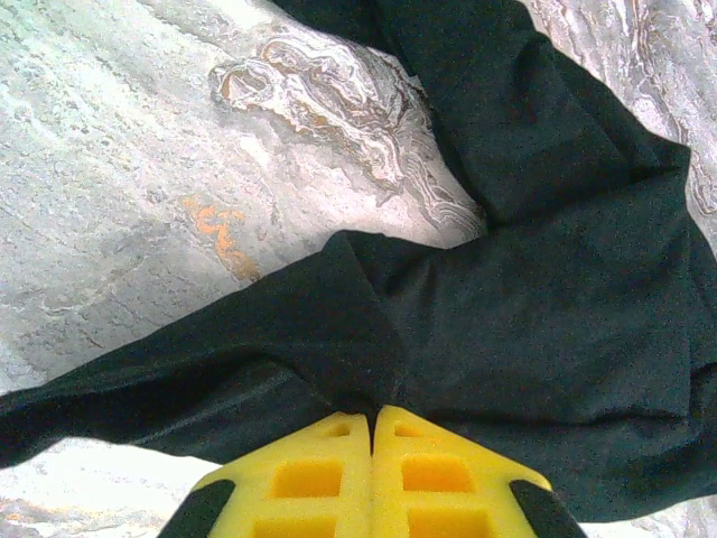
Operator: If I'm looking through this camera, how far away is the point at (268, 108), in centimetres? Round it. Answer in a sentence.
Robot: It's 20 cm away.
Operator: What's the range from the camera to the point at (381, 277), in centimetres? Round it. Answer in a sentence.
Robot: I'd say 22 cm.
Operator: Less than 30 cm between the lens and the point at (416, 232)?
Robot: Yep.
